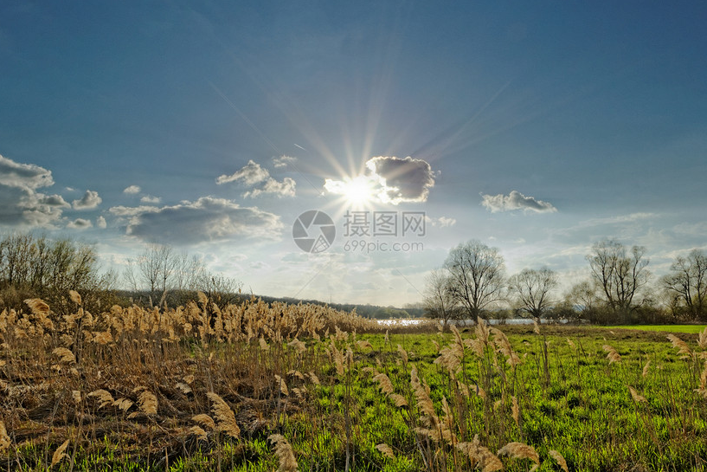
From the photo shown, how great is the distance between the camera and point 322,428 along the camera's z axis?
5.49 meters

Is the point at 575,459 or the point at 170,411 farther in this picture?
the point at 170,411

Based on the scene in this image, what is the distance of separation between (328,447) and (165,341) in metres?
6.50

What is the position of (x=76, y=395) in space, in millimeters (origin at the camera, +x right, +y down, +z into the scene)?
(-3579, 2063, 5264)

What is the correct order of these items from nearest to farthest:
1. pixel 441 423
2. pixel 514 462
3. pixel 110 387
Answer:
pixel 441 423 → pixel 514 462 → pixel 110 387

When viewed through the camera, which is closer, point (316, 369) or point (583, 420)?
point (583, 420)

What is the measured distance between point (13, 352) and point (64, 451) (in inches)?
226

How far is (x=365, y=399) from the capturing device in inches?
283

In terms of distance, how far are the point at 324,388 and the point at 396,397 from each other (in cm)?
524

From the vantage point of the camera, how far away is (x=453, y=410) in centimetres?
568

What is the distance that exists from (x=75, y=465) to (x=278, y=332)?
394 cm

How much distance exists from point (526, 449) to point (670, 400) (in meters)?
5.51

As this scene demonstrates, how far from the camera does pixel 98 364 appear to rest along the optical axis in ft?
29.1

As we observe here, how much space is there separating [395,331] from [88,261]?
22.3 m

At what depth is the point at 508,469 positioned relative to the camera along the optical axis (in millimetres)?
4098

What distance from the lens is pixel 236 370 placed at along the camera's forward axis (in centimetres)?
875

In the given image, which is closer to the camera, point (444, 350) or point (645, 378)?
point (444, 350)

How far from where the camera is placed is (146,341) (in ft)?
28.8

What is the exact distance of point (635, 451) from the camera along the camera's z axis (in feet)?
14.7

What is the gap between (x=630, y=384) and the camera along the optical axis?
7.95 metres

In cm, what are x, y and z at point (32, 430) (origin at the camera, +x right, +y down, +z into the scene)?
(-453, 275, 576)

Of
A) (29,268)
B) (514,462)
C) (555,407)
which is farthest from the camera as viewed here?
(29,268)

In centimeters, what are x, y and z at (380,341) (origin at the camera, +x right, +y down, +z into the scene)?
(112, 441, 1676)
